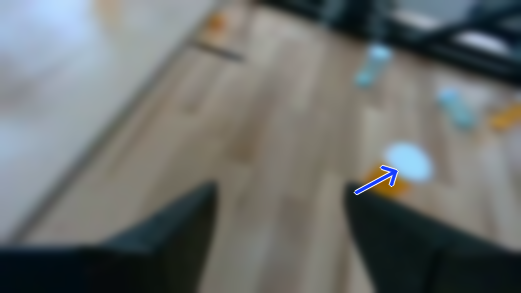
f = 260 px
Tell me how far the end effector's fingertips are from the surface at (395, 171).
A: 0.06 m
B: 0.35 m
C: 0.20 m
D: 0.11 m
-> C: 0.20 m
